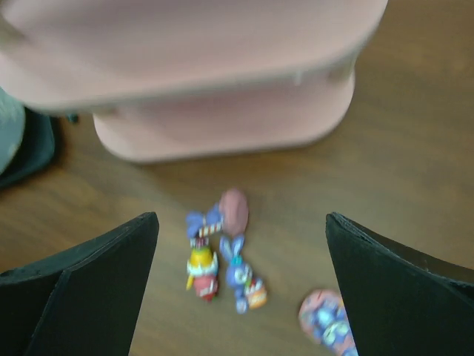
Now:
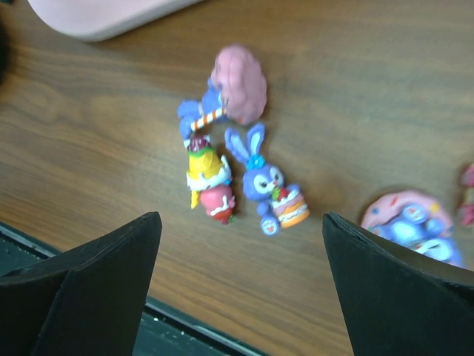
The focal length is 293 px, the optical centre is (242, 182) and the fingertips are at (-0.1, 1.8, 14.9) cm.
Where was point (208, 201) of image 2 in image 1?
[199, 285]
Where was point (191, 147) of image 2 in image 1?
[195, 245]
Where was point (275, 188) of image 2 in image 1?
[247, 279]
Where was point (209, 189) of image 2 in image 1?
[202, 276]
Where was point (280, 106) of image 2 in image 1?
[254, 226]
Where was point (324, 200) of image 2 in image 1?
[278, 292]
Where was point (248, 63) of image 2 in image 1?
[241, 201]
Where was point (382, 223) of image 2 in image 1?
[312, 309]
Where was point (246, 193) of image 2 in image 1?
[227, 281]
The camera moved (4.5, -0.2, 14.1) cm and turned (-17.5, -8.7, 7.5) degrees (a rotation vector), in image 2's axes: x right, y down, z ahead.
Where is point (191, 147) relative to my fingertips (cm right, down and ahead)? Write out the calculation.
Same point in image 1: (195, 245)
Lens distortion: small
Without the rotation = (195, 245) rotated by (17.5, 8.7, -7.5) degrees = (243, 157)
Parallax in x = 243 - 191 = 52 px
Pixels from centre = 243 - 242 = 1 px
Depth = (focal length · move right - pixels from centre · move ahead) / parallax = (293 · 4.5 - 1 · 14.1) / 52 = (1318.5 - 14.1) / 52 = 1304.4 / 52 = 25.1 cm
Right of the camera = (x - centre x) · depth / focal length = (191 - 242) · 25.1 / 293 = -4.4 cm
Down from the camera = (y - centre y) · depth / focal length = (147 - 182) · 25.1 / 293 = -3.0 cm
Offset = (right, down, depth) - fingertips = (-4.4, -3.0, 25.1) - (-0.1, 1.8, 14.9) = (-4.3, -4.8, 10.2) cm
Between the fingers? no
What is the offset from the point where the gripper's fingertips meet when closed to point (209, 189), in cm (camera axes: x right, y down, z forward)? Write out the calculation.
Same point in image 1: (202, 276)
Lens distortion: small
Without the rotation = (202, 276) rotated by (17.5, 8.7, -7.5) degrees = (254, 185)
Parallax in x = 254 - 209 = 45 px
Pixels from centre = 254 - 242 = 12 px
Depth = (focal length · move right - pixels from centre · move ahead) / parallax = (293 · 4.5 - 12 · 14.1) / 45 = (1318.5 - 169.2) / 45 = 1149.3 / 45 = 25.5 cm
Right of the camera = (x - centre x) · depth / focal length = (209 - 242) · 25.5 / 293 = -2.9 cm
Down from the camera = (y - centre y) · depth / focal length = (189 - 182) · 25.5 / 293 = 0.6 cm
Offset = (right, down, depth) - fingertips = (-2.9, 0.6, 25.5) - (-0.1, 1.8, 14.9) = (-2.8, -1.2, 10.6) cm
Between the fingers? no
